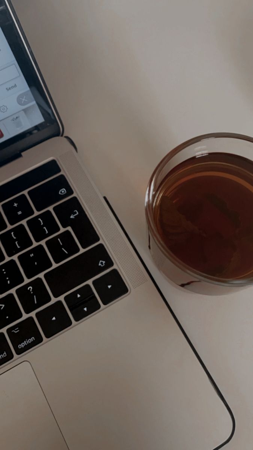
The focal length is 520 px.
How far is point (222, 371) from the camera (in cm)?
30.3
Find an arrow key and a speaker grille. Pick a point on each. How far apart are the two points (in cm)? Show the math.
Arrow key: at (53, 319), depth ≈ 30.7 cm
Speaker grille: at (104, 220), depth ≈ 32.6 cm
Difference across the image ≈ 6.6 cm
Depth difference = 32.6 - 30.7 = 1.9 cm
Total distance = √(difference across the image² + depth difference²) = √(6.6² + 1.9²) = 6.9 cm
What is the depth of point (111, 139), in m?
0.36
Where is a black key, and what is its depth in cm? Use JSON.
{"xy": [78, 270], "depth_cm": 31.3}
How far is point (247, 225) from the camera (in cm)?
29.9
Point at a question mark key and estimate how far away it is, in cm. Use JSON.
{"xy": [33, 295], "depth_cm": 31.0}
